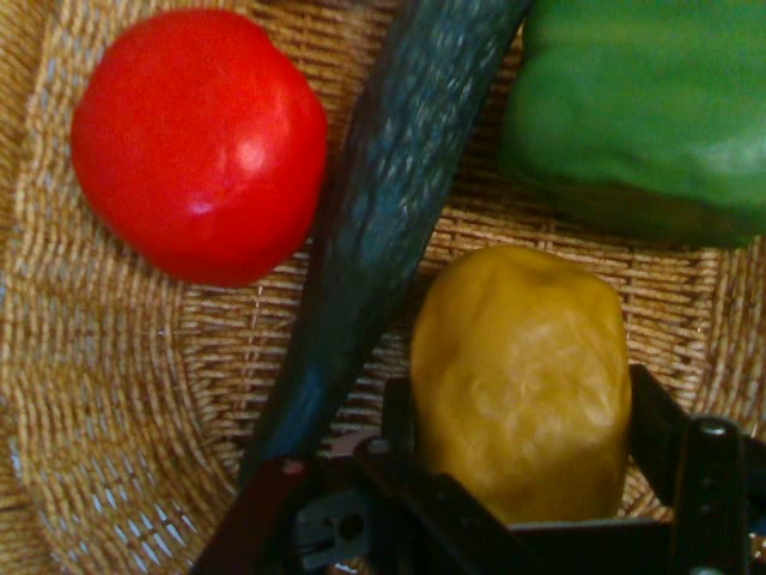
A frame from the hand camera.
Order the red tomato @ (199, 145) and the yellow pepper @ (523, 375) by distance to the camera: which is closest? The yellow pepper
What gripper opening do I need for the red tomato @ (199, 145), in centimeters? 6.7cm
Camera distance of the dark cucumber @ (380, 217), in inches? 7.5in
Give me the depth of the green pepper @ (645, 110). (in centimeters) 17.1cm
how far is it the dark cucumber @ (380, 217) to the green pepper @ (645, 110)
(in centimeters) 6.9cm
